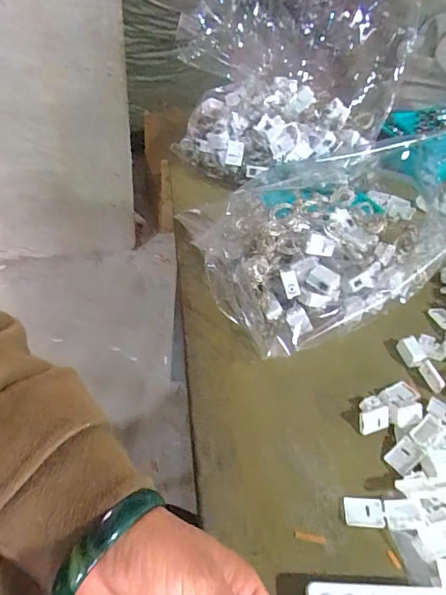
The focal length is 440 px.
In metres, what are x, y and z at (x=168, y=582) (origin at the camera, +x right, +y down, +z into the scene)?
(-0.024, 0.127, 0.190)

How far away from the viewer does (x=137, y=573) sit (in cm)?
19.2

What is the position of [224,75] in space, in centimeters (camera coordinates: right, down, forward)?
(0.1, -25.8, 51.7)

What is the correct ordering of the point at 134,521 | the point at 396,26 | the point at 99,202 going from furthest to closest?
the point at 99,202 → the point at 396,26 → the point at 134,521

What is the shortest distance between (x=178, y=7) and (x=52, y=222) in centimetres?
65.2

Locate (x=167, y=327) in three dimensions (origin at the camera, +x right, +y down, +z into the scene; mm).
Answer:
(-161, 86, 1243)

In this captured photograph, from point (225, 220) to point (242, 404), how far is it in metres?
0.20

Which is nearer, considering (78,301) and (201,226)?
(201,226)

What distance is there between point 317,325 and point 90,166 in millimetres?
888

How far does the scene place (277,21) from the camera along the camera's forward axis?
50.3 cm

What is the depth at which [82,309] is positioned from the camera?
4.193ft

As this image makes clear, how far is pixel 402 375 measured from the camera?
0.42 meters

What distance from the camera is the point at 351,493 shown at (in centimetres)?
34.0

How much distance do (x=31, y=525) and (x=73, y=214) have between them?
43.91 inches

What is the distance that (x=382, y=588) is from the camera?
287 millimetres

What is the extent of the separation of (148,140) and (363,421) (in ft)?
4.40

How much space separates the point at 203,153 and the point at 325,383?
32.2 centimetres

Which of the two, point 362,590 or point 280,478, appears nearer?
point 362,590

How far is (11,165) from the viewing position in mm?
1087

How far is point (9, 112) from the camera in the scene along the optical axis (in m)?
0.99

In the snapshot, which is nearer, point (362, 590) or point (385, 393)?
point (362, 590)

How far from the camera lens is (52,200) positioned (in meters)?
1.18

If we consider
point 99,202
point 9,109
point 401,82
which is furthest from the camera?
point 401,82
